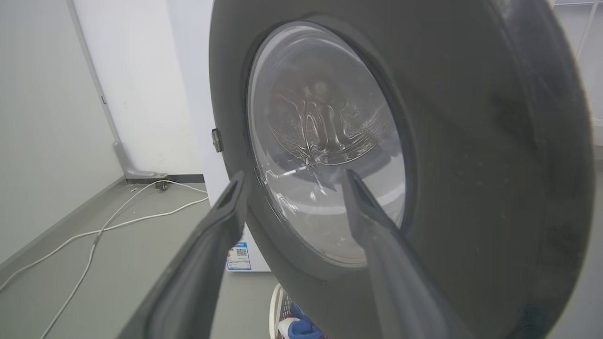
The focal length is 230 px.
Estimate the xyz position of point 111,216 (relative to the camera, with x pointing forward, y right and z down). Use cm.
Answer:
(101.0, -84.7, 24.1)

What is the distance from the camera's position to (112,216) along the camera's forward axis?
100.4 cm

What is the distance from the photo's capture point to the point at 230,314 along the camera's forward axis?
597mm

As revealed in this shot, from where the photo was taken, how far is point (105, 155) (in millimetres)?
1083

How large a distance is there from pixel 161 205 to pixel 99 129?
1.509ft

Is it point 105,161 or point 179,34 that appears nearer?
point 179,34

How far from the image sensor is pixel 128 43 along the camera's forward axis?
0.946m

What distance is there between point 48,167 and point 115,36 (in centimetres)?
58.7

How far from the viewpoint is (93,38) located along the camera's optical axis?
937 mm

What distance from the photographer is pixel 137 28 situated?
921 millimetres

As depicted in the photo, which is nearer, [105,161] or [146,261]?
[146,261]

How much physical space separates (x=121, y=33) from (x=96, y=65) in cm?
19.9

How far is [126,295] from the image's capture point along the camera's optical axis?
0.658 meters

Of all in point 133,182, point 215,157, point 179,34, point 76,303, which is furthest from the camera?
point 133,182

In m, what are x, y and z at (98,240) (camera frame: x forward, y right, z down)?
(0.872, -0.791, 0.306)

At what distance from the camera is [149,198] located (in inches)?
44.53

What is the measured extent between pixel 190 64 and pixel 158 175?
3.156 ft
